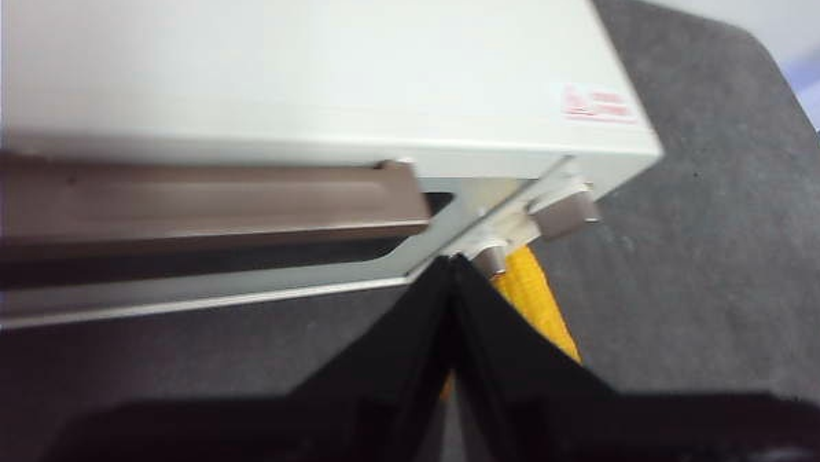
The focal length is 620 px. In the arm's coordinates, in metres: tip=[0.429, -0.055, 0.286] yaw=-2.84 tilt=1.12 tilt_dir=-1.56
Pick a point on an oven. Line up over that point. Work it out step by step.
Oven: at (301, 25)
Spot straight below the gripper: (334, 390)
Offset right in the picture ≈ -0.030 m
Offset up in the picture ≈ 0.125 m
Picture right, in the arm's axes = (cos(yaw), sin(yaw)) = (cos(-2.84), sin(-2.84)) = (-0.955, -0.297)
Picture up, in the arm's axes = (-sin(yaw), cos(yaw)) = (0.297, -0.955)
Move = offset right · picture right + offset up · picture up = -0.030 · (-0.955, -0.297) + 0.125 · (0.297, -0.955) = (0.066, -0.110) m
New position = tip + move = (0.429, -0.055) + (0.066, -0.110) = (0.495, -0.165) m
Length of the move = √(0.066² + (-0.110)²) = 0.128 m
Already lined up (within 0.02 m)? 0.128 ≥ 0.02, so no
